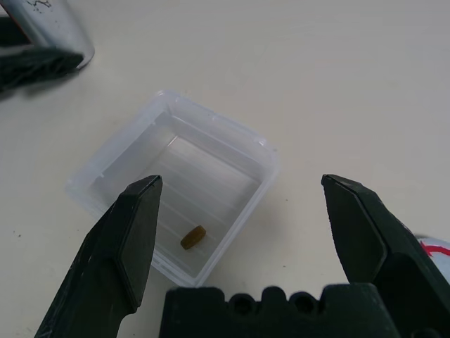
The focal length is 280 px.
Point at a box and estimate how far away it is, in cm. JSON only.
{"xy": [232, 158], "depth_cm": 24.3}
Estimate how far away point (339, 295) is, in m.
0.062
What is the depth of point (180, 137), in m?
0.260
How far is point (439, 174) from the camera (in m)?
0.214
